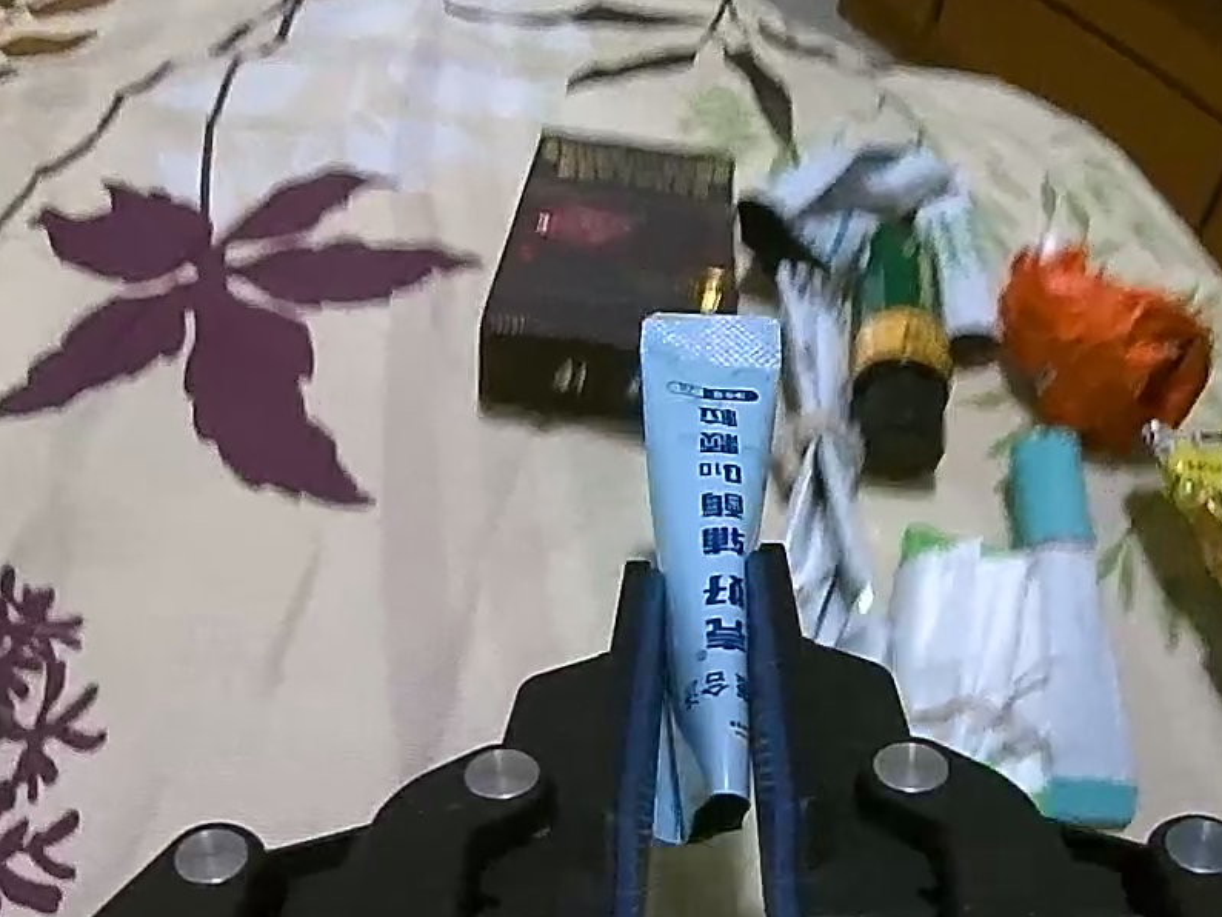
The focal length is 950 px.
The dark box at [614, 234]: how wide?
5.3 cm
camera to the dark box at [614, 234] distance pls
22.2 cm
Which lies at a shorter distance from the camera: the orange wrapper at [1102, 353] or the teal tube at [708, 373]?
the teal tube
